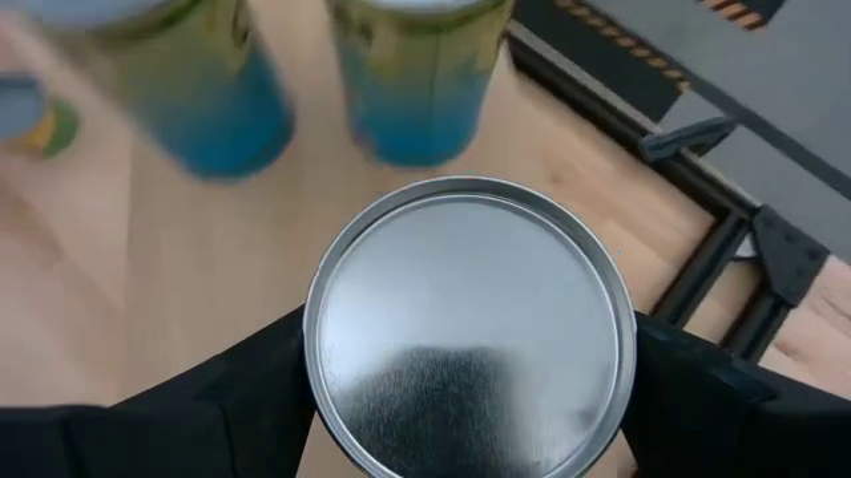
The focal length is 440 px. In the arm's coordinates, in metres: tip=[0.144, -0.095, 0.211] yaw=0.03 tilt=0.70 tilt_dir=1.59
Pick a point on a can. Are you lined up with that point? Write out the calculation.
Can: pixel (468, 327)
Where the gripper would land if it went straight down: (465, 316)
Offset right in the image ≈ -0.001 m
Offset up in the image ≈ -0.005 m
Image right, in the arm's axes = (cos(yaw), sin(yaw)) = (cos(0.03), sin(0.03)) = (1.000, 0.030)
Image up, in the arm's axes = (-sin(yaw), cos(yaw)) = (-0.030, 1.000)
Move = offset right × image right + offset up × image up = -0.001 × (1.000, 0.030) + (-0.005) × (-0.030, 1.000) = (-0.001, -0.005) m
New position = tip + move = (0.144, -0.095) + (-0.001, -0.005) = (0.143, -0.100) m
Distance to move = √((-0.001)² + (-0.005)²) = 0.005 m
Lined up (within 0.02 m)? 0.005 < 0.02, so yes
